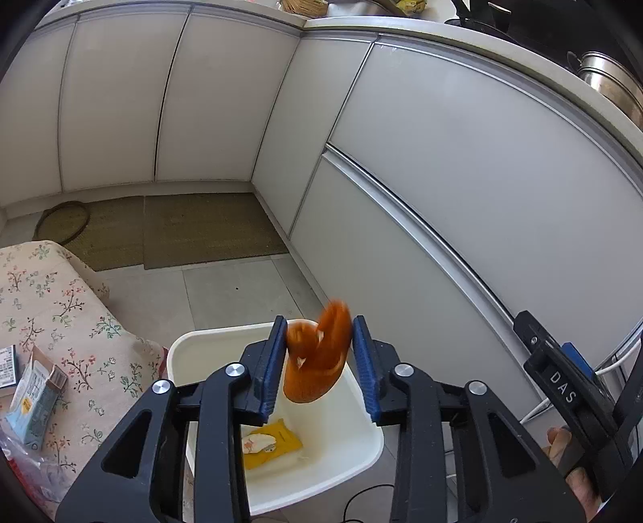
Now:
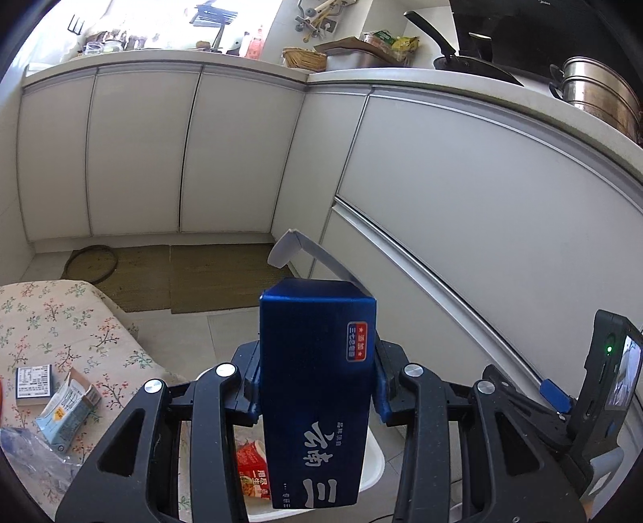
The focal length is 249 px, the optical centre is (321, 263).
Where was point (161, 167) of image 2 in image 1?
[138, 113]
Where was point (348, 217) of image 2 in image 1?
[340, 165]
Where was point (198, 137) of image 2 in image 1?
[180, 80]
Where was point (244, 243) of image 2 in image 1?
[222, 193]
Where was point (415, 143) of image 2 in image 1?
[423, 95]
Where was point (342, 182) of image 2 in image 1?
[335, 129]
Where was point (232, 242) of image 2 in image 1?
[210, 191]
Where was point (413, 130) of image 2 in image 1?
[422, 82]
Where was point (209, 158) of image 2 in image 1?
[191, 102]
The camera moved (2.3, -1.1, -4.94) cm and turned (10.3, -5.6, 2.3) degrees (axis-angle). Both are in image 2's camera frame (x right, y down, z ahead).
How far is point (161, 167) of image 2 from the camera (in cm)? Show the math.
In image 1: (138, 113)
Lens distortion: too large to triangulate
Depth ≈ 69.8 cm
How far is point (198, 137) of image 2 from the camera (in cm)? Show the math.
In image 1: (180, 80)
Lens distortion: too large to triangulate
Depth ≈ 70.5 cm
